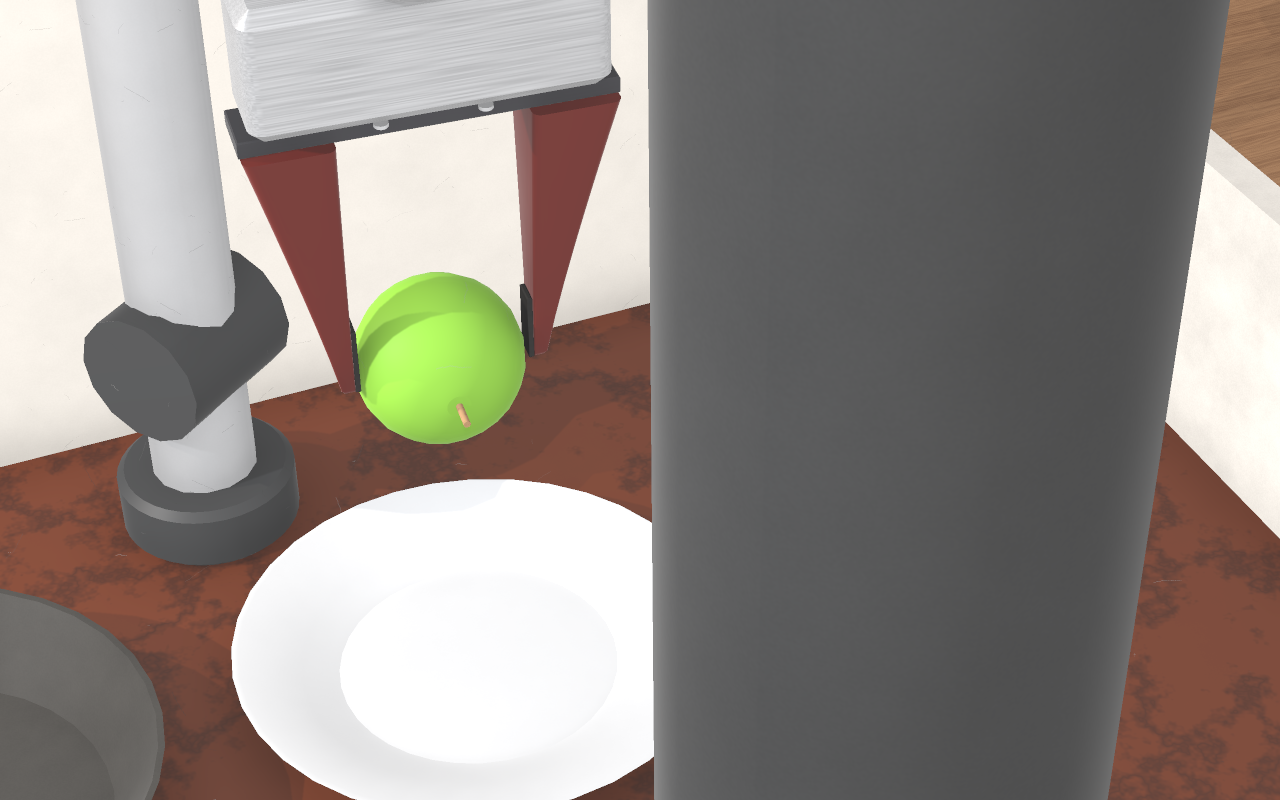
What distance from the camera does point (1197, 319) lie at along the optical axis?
1.24 metres

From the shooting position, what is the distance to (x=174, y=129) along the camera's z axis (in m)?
1.08

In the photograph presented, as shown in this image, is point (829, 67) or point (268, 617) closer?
point (829, 67)

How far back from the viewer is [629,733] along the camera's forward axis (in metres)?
1.10

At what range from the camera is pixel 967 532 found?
33.4 centimetres

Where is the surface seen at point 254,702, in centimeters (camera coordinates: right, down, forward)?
(-17.7, 13.9, 110.4)

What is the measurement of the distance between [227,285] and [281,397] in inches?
7.15

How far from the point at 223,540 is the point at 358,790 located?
0.625ft

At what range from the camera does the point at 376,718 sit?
1.12 metres

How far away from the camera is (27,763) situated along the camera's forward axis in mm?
1097

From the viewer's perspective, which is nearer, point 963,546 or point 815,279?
point 815,279

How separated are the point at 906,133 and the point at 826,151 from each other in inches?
0.45

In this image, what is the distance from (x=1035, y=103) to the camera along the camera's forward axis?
293 mm

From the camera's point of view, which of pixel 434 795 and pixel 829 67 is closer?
pixel 829 67

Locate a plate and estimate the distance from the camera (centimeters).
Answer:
(457, 645), 115.7 centimeters

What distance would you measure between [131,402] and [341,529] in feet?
0.40

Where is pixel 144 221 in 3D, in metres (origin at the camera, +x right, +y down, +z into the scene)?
(-0.227, -0.082, 1.103)

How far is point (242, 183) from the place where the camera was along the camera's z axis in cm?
123.4
